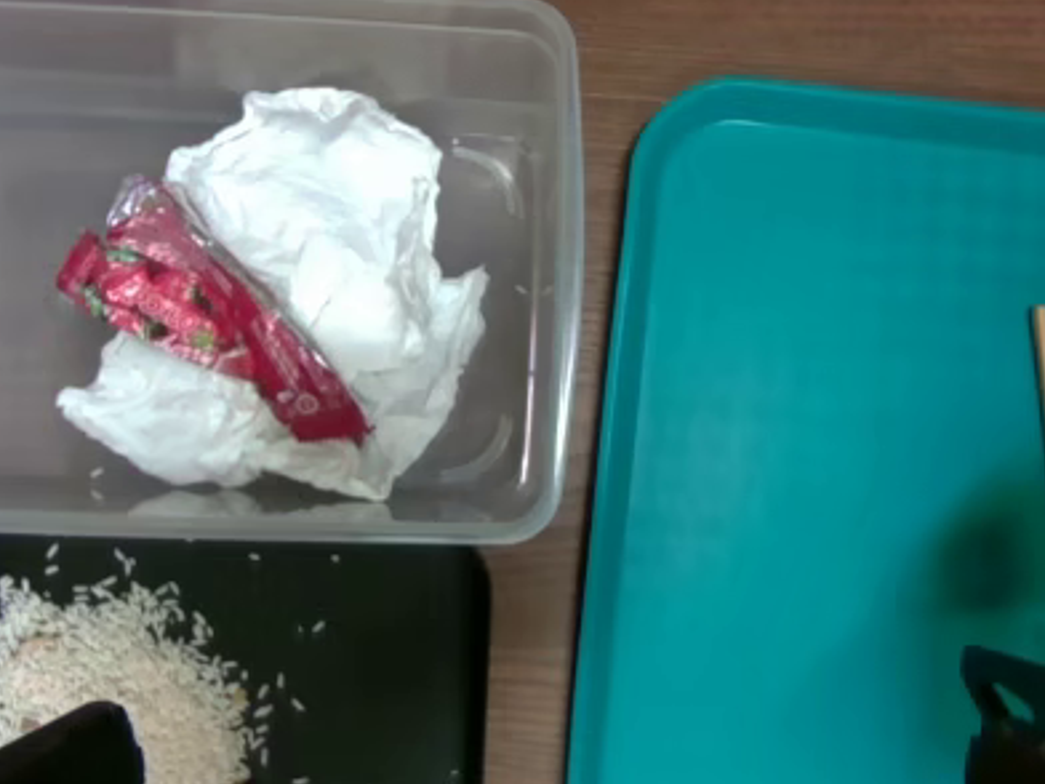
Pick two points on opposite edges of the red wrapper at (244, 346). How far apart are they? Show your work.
Actual span ≈ 12.6 cm
Opposite edges: (107, 235), (357, 439)
Apparent span = √((357 − 107)² + (439 − 235)²) = 323 px
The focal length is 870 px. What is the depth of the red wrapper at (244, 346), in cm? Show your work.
Depth = focal length × actual span ÷ apparent span = 870 × 12.6 ÷ 323 = 33.9 cm
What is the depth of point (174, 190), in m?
0.350
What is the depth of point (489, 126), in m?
0.383
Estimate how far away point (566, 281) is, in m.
0.288
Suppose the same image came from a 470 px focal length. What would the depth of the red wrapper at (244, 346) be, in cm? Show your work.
Depth = focal length × actual span ÷ apparent span = 470 × 12.6 ÷ 323 = 18.3 cm
